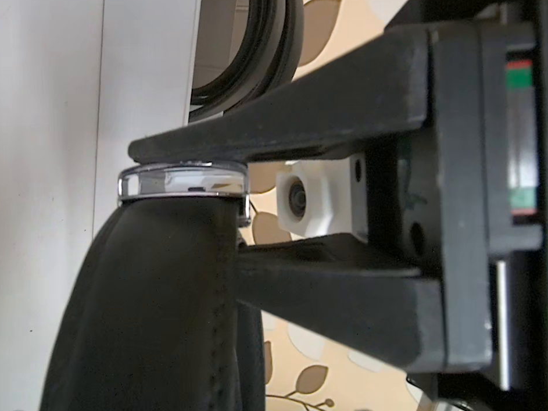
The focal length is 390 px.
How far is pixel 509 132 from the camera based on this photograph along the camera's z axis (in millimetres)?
92

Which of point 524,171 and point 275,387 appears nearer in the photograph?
point 524,171

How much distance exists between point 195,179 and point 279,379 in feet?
2.567

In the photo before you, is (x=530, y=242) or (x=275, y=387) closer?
(x=530, y=242)

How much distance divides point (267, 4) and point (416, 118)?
0.863 feet

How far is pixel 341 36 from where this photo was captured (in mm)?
639

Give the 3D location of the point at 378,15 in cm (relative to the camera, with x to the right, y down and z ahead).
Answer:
(14.1, -25.7, 62.8)

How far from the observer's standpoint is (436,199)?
9.4 centimetres

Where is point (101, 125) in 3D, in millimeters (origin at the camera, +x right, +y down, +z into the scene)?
(-156, -68, 329)

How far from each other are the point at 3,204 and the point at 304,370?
2.273ft

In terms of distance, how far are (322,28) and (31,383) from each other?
59.1 cm

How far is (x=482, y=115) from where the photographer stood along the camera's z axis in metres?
0.090

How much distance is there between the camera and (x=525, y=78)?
0.092 meters

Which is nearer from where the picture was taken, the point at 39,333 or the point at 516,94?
the point at 516,94

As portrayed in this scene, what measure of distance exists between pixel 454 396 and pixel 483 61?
0.249 ft

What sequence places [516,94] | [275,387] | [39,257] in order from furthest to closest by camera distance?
[275,387], [39,257], [516,94]

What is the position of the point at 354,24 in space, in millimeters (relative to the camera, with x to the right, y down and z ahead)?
(109, -250, 634)

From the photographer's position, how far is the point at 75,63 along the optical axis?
0.932 feet

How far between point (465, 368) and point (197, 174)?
3.02 inches

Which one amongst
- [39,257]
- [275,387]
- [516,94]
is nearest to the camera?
[516,94]

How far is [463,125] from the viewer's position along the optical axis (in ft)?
0.295

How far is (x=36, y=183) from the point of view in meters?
0.260

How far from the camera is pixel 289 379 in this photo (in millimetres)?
812
